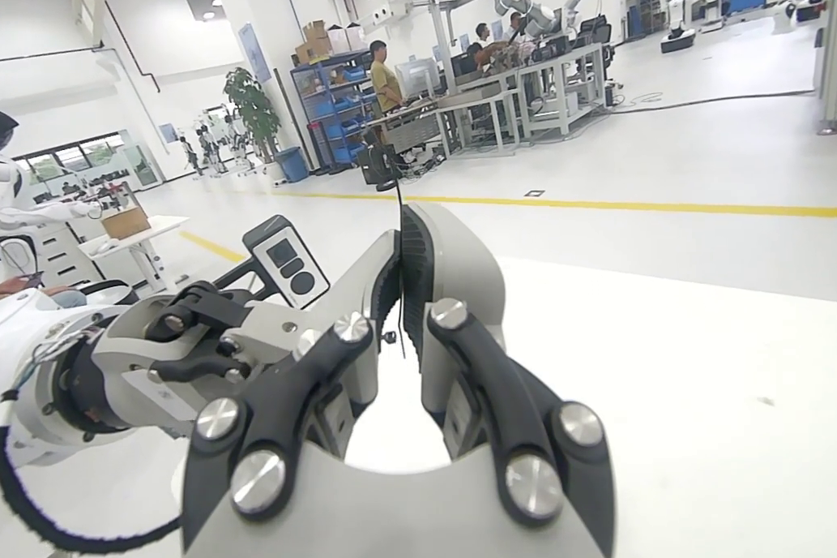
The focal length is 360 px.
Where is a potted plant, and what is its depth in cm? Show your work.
Position in the image: (243, 89)
Endpoints: (233, 71), (275, 150)
Size in pixels = √((275 - 233)² + (150 - 71)²) = 89 px
Actual size ≈ 128.3 cm
Depth = focal length × actual size / size in pixels = 360 × 128.3 / 89 = 519.0 cm
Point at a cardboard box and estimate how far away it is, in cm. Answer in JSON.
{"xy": [128, 223], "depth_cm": 253.3}
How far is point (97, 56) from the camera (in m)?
6.23
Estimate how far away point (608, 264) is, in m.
1.73
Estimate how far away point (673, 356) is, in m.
0.41
